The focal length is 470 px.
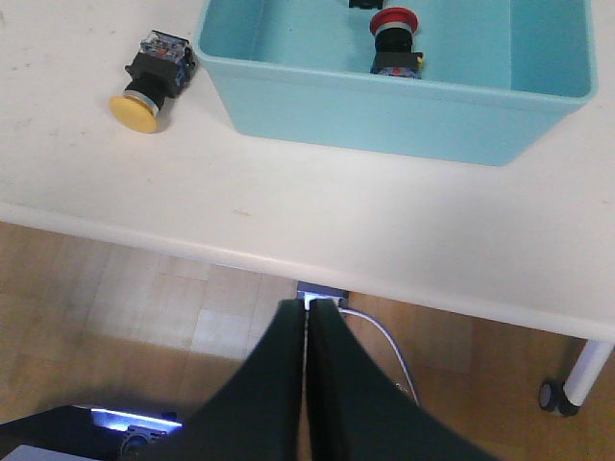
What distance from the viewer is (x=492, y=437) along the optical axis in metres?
1.001

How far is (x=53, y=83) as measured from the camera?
0.396 metres

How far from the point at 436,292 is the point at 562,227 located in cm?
10.9

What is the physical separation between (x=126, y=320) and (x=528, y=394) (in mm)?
893

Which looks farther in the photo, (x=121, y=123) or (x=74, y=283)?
(x=74, y=283)

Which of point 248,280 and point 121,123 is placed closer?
point 121,123

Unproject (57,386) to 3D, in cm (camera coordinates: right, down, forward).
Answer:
(-51.9, 35.1, 100.3)

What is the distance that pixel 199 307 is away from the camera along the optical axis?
1064 millimetres

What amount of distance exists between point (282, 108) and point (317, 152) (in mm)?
60

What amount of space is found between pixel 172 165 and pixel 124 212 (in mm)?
51

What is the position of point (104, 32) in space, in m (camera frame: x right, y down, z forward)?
(-0.175, -0.163, 0.417)

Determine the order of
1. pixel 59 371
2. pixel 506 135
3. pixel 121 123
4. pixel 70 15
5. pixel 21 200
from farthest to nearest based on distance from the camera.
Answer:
pixel 59 371
pixel 70 15
pixel 121 123
pixel 21 200
pixel 506 135

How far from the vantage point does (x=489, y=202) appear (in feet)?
1.182

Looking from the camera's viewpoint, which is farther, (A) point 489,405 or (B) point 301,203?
(A) point 489,405

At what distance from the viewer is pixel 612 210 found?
1.175 ft

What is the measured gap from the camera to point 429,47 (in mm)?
402

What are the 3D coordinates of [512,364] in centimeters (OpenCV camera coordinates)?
(45.9, 32.0, 105.3)

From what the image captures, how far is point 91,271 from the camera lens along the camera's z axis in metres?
1.089

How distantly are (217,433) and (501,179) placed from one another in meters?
0.351

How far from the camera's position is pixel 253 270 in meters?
0.353

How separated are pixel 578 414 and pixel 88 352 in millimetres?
1056

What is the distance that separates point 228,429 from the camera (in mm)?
62

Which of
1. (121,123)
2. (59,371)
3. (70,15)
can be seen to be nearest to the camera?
(121,123)
